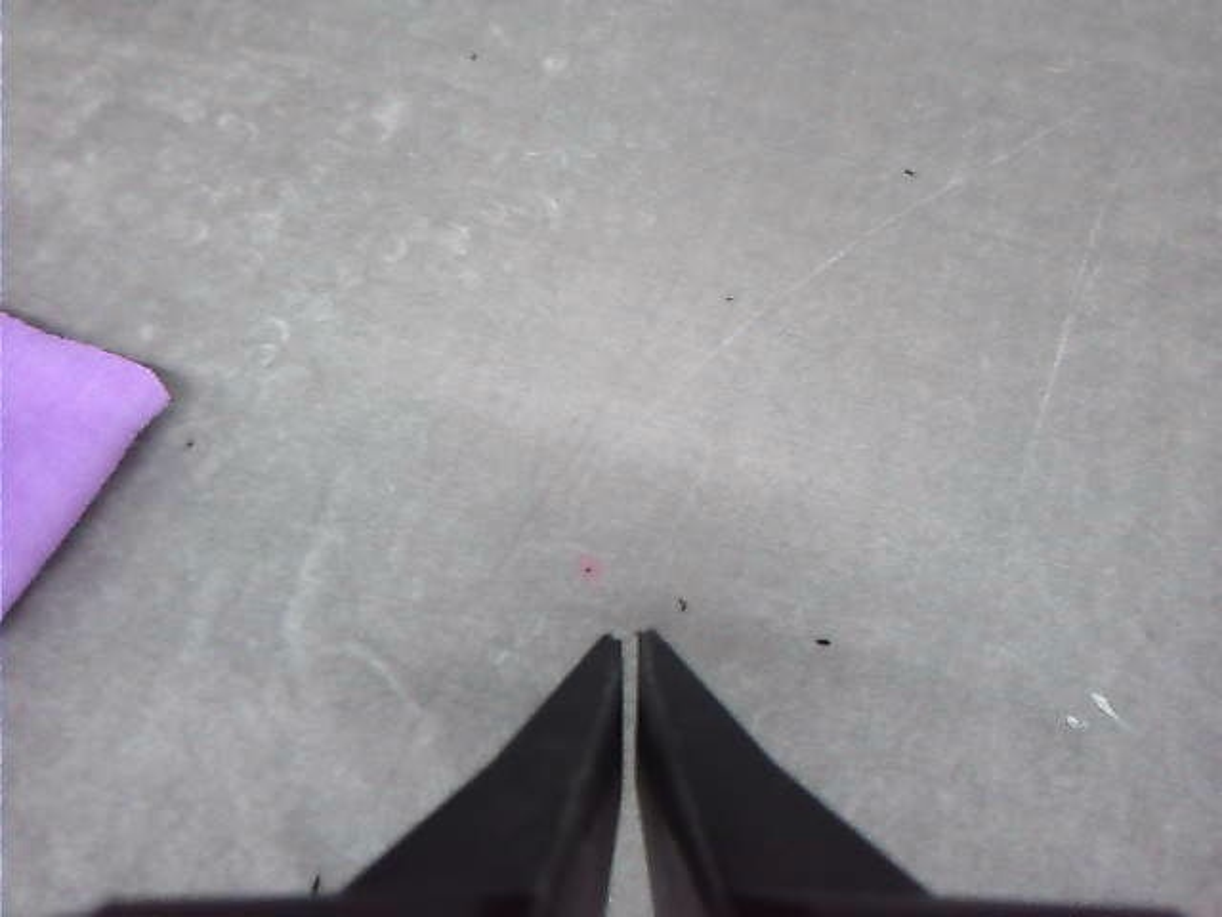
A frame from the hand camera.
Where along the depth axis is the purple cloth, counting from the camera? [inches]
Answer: 12.3 inches.
